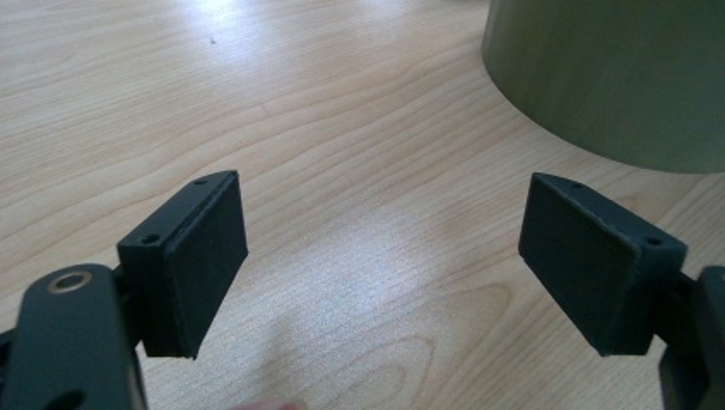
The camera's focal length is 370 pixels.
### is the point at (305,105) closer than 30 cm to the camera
Yep.

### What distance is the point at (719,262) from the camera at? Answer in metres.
Approx. 0.146 m.

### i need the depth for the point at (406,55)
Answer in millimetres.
Approx. 221 mm.

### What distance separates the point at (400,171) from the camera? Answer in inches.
Approx. 6.6 in.

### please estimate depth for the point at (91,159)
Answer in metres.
Approx. 0.167 m.

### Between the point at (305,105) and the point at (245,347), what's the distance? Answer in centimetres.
Approx. 12.2 cm.

